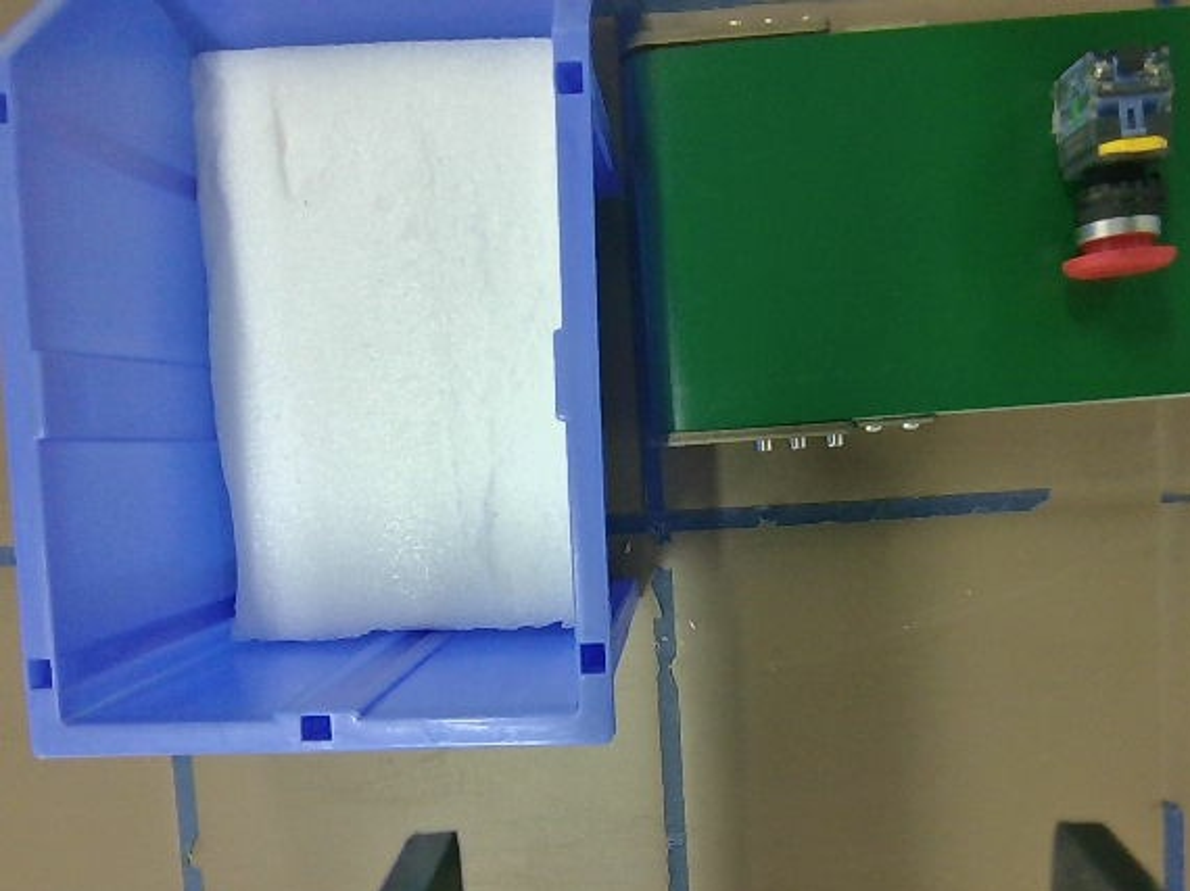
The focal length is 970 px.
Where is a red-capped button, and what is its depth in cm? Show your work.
Position in the image: (1113, 170)
Endpoints: (1113, 51), (1115, 279)
Apparent size = sqrt((1115 - 1113)^2 + (279 - 51)^2) = 228 px
Physical size ≈ 8.1 cm
Distance = focal length * physical size / apparent size = 970 * 8.1 / 228 = 34.5 cm
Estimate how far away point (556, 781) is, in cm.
46.2
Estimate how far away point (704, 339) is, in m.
0.386
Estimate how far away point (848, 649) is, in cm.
45.3
